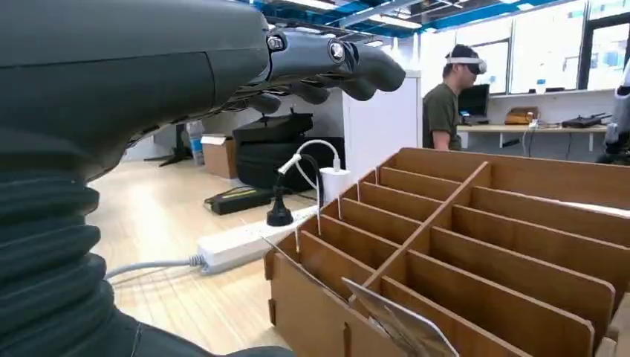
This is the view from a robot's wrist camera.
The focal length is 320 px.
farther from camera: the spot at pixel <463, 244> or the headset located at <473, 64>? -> headset located at <473, 64>
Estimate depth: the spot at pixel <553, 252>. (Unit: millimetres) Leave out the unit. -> 171
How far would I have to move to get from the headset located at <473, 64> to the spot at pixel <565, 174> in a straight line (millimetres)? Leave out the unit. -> 1751
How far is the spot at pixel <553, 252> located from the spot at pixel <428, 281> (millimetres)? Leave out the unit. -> 68
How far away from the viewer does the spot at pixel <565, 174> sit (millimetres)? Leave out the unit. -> 202
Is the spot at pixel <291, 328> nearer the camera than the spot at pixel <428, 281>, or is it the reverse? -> spot at pixel <428, 281>
